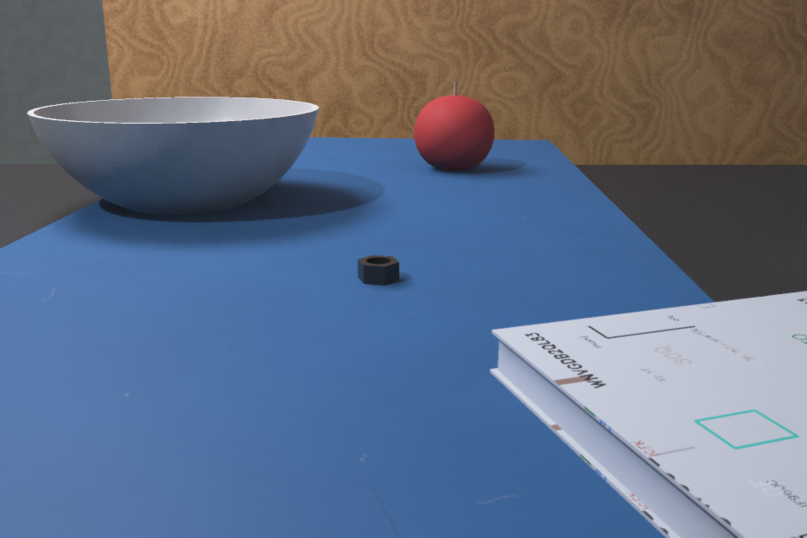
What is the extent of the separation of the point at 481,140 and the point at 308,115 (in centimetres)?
16.9

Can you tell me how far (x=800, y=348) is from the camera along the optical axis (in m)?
0.229

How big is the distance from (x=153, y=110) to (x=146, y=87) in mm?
463

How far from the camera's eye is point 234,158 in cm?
42.0

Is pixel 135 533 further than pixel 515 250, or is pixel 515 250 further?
pixel 515 250

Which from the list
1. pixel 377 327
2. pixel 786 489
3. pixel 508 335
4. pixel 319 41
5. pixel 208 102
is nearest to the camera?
pixel 786 489

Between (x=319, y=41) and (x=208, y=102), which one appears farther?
(x=319, y=41)

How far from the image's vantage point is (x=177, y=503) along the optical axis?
177 mm

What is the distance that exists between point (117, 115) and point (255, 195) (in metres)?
0.133

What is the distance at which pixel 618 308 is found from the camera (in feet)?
0.996

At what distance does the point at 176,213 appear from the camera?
451mm

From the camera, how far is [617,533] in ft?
0.548

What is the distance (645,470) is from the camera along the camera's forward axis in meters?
0.174

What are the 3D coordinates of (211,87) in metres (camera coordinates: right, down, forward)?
(-0.239, -0.227, 0.968)

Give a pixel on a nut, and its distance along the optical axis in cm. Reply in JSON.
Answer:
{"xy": [378, 270], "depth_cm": 32.8}

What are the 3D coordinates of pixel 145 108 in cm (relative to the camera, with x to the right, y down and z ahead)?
(-17.9, -11.1, 53.9)

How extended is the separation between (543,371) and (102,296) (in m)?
0.191

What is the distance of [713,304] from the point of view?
0.266m
